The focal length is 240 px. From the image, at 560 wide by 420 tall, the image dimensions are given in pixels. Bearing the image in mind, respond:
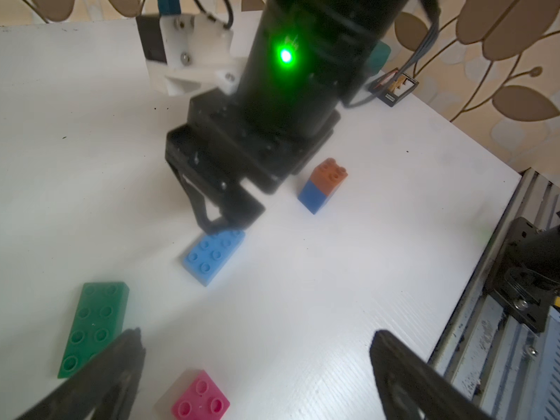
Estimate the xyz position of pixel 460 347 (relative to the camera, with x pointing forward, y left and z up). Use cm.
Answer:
(27.8, -19.4, -14.0)

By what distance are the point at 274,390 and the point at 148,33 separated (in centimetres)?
26.8

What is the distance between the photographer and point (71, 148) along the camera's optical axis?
25.4 cm

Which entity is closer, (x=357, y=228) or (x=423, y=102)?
(x=357, y=228)

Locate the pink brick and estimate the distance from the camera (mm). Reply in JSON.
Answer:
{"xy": [201, 398], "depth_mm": 172}

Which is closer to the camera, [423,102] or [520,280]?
[520,280]

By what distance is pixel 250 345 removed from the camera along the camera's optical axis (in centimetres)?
21.2

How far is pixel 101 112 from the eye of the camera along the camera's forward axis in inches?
11.50

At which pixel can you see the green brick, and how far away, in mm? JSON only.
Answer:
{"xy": [93, 327], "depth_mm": 167}

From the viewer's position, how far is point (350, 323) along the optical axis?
0.252 m

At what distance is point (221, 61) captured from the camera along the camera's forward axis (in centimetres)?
13.9

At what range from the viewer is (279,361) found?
0.213m

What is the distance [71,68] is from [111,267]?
31.2cm

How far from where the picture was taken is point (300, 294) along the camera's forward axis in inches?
9.89

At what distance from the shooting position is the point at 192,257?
0.720 ft

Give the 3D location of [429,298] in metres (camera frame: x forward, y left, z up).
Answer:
(0.300, -0.177, -0.099)

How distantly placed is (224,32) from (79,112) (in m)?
0.274

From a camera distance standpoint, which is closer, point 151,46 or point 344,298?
point 151,46

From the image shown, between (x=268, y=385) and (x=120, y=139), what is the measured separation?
0.307 metres
